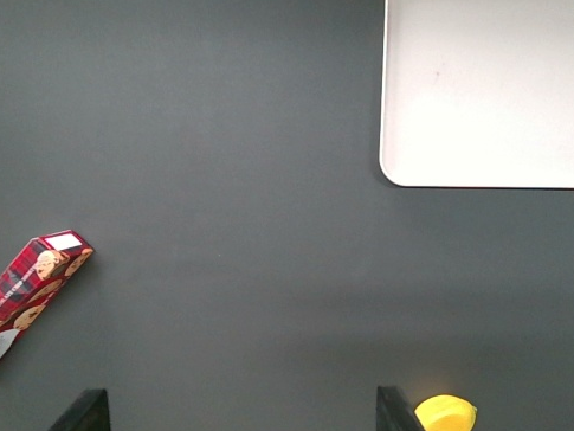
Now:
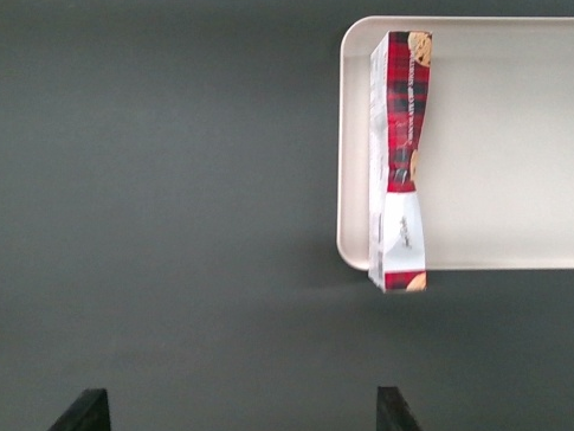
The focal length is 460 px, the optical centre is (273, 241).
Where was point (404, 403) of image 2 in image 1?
on the gripper
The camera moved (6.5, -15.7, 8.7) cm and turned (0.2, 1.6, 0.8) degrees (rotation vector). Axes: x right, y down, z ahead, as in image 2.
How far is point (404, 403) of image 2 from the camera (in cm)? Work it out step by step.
In image 1: it moves with the camera, so can't triangulate
Depth by eye ≈ 13.2 cm
